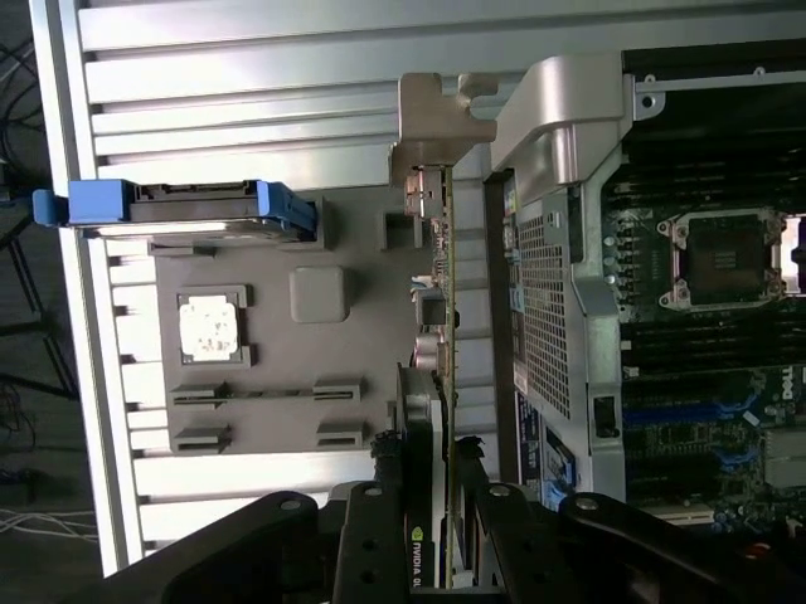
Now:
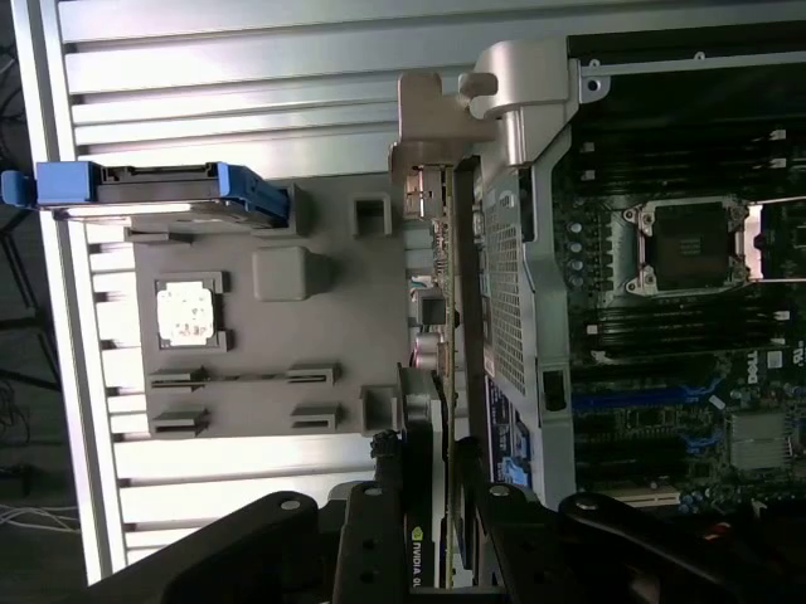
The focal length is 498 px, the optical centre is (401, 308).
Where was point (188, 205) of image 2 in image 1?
[223, 224]
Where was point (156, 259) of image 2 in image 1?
[178, 273]
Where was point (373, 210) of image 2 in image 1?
[397, 222]
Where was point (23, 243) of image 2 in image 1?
[29, 247]
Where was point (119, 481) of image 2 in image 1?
[138, 497]
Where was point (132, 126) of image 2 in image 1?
[153, 136]
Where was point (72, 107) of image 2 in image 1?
[92, 117]
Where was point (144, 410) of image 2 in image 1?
[165, 426]
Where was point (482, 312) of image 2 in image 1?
[512, 327]
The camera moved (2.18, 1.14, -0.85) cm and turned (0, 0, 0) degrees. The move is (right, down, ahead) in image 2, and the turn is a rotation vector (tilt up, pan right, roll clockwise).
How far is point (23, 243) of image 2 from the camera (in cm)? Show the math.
Same point in image 1: (29, 247)
Lens distortion: small
Without the rotation = (29, 247) rotated by (0, 0, 0) degrees = (29, 247)
Parallax in x = 29 − 23 = 6 px, too small to triangulate
Depth ≈ 121.3 cm
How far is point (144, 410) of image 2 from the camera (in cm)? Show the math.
Same point in image 1: (165, 426)
Lens distortion: small
Without the rotation = (165, 426) rotated by (0, 0, 0) degrees = (165, 426)
Parallax in x = 165 − 144 = 21 px
Pixels from centre = 165 − 401 = -236 px
Depth = (focal length × move right − pixels from centre × move ahead) ÷ parallax = (498 × 2.18 − (-236) × (-0.85)) ÷ 21 = (1085.64 − 200.6) ÷ 21 = 885.04 ÷ 21 = 42.1 cm
